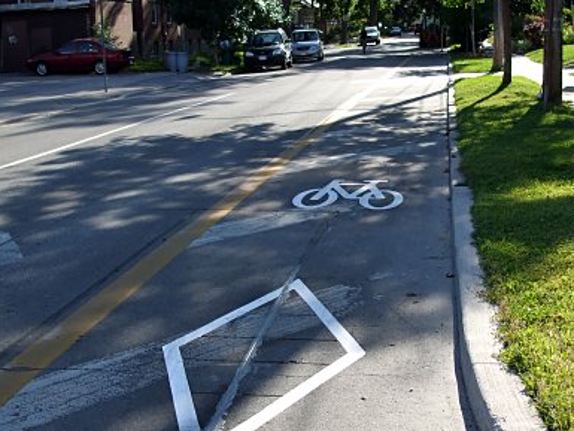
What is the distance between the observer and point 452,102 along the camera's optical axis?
78.1 feet

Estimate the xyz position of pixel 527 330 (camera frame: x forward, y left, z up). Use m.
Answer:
(5.72, -1.36, -0.65)

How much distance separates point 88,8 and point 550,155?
38.2 metres

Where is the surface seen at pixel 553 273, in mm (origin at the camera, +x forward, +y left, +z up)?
(6921, -1820, -398)

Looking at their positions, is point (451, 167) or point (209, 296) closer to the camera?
point (209, 296)

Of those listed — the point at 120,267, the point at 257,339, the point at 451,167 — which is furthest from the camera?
the point at 451,167

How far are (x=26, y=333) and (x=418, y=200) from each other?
581 cm

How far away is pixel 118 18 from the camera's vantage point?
50637 millimetres

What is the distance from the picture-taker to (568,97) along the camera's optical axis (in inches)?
882

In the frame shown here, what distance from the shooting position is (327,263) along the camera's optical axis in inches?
325

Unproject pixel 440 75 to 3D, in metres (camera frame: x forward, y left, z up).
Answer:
(35.51, -5.34, 4.87)

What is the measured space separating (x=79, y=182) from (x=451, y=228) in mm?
5252

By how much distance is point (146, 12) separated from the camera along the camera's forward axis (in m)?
55.2

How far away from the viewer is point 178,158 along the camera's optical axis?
586 inches

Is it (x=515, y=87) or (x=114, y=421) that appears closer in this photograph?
(x=114, y=421)

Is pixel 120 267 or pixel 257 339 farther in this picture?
pixel 120 267

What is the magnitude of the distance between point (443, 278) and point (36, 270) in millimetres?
3233

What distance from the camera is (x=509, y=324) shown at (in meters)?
5.97

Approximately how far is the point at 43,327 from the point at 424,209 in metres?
5.19

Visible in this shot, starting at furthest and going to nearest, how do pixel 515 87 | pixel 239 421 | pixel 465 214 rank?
pixel 515 87 → pixel 465 214 → pixel 239 421

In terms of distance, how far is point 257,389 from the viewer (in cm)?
541

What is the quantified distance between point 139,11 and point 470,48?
695 inches

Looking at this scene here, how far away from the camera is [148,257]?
8503mm
